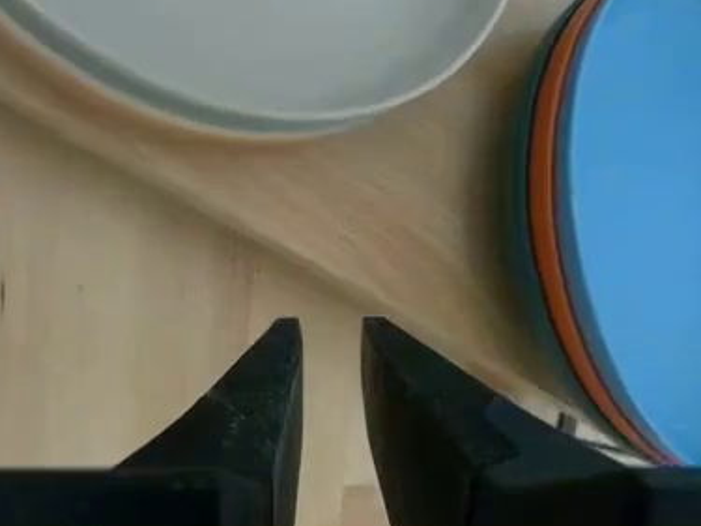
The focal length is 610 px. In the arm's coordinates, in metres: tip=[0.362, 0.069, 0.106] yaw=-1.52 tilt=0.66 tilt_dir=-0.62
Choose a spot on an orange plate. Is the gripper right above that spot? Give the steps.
Orange plate: at (548, 261)
Spot straight below the gripper: (167, 328)
Offset right in the image ≈ 0.103 m
Offset up in the image ≈ 0.023 m
Image right, in the arm's axes = (cos(yaw), sin(yaw)) = (cos(-1.52), sin(-1.52)) = (0.051, -0.999)
Image up, in the arm's axes = (-sin(yaw), cos(yaw)) = (0.999, 0.051)
Move = offset right · image right + offset up · image up = 0.103 · (0.051, -0.999) + 0.023 · (0.999, 0.051) = (0.028, -0.102) m
Goal = tip + move = (0.362, 0.069) + (0.028, -0.102) = (0.390, -0.033) m
Distance to move = √(0.028² + (-0.102)²) = 0.106 m
Lined up (within 0.02 m)? 0.106 ≥ 0.02, so no
